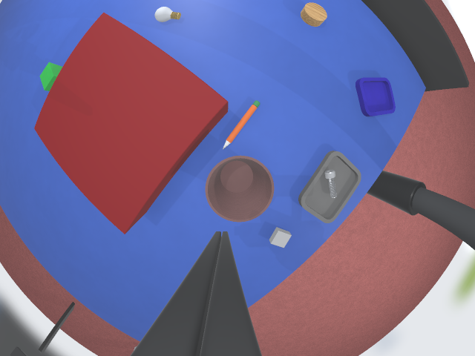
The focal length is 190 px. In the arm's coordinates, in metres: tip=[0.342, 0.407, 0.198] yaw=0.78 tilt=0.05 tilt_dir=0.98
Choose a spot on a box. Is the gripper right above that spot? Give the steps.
Box: pixel (125, 119)
Going straight down, the gripper lands at: (225, 177)
Error right in the picture ≈ -0.121 m
Error up in the picture ≈ 0.089 m
Picture right, in the arm's axes = (cos(yaw), sin(yaw)) = (cos(0.78), sin(0.78)) = (0.711, 0.703)
Picture up, in the arm's axes = (-sin(yaw), cos(yaw)) = (-0.703, 0.711)
Move = error right × picture right + error up × picture up = -0.121 × (0.711, 0.703) + 0.089 × (-0.703, 0.711) = (-0.149, -0.022) m
Target = tip + move = (0.342, 0.407) + (-0.149, -0.022) = (0.193, 0.385) m
Distance to move = √((-0.149)² + (-0.022)²) = 0.151 m
Lined up (within 0.02 m)? 0.151 ≥ 0.02, so no
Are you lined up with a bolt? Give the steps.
Bolt: pixel (331, 182)
Going straight down, the gripper lands at: (225, 177)
Error right in the picture ≈ 0.180 m
Error up in the picture ≈ -0.006 m
Picture right, in the arm's axes = (cos(yaw), sin(yaw)) = (cos(0.78), sin(0.78)) = (0.711, 0.703)
Picture up, in the arm's axes = (-sin(yaw), cos(yaw)) = (-0.703, 0.711)
Move = error right × picture right + error up × picture up = 0.180 × (0.711, 0.703) + (-0.006) × (-0.703, 0.711) = (0.132, 0.122) m
Target = tip + move = (0.342, 0.407) + (0.132, 0.122) = (0.474, 0.529) m
Distance to move = √(0.132² + 0.122²) = 0.180 m
Lined up (within 0.02 m)? 0.180 ≥ 0.02, so no
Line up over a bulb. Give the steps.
Bulb: pixel (166, 14)
Going straight down, the gripper lands at: (225, 177)
Error right in the picture ≈ -0.101 m
Error up in the picture ≈ 0.282 m
Picture right, in the arm's axes = (cos(yaw), sin(yaw)) = (cos(0.78), sin(0.78)) = (0.711, 0.703)
Picture up, in the arm's axes = (-sin(yaw), cos(yaw)) = (-0.703, 0.711)
Move = error right × picture right + error up × picture up = -0.101 × (0.711, 0.703) + 0.282 × (-0.703, 0.711) = (-0.270, 0.129) m
Target = tip + move = (0.342, 0.407) + (-0.270, 0.129) = (0.072, 0.536) m
Distance to move = √((-0.270)² + 0.129²) = 0.299 m
Lined up to begin with (within 0.02 m)? 0.299 ≥ 0.02, so no
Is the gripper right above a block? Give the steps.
Block: pixel (280, 237)
Going straight down, the gripper lands at: (225, 177)
Error right in the picture ≈ 0.095 m
Error up in the picture ≈ -0.106 m
Picture right, in the arm's axes = (cos(yaw), sin(yaw)) = (cos(0.78), sin(0.78)) = (0.711, 0.703)
Picture up, in the arm's axes = (-sin(yaw), cos(yaw)) = (-0.703, 0.711)
Move = error right × picture right + error up × picture up = 0.095 × (0.711, 0.703) + (-0.106) × (-0.703, 0.711) = (0.142, -0.009) m
Target = tip + move = (0.342, 0.407) + (0.142, -0.009) = (0.484, 0.398) m
Distance to move = √(0.142² + (-0.009)²) = 0.142 m
Lined up (within 0.02 m)? 0.142 ≥ 0.02, so no
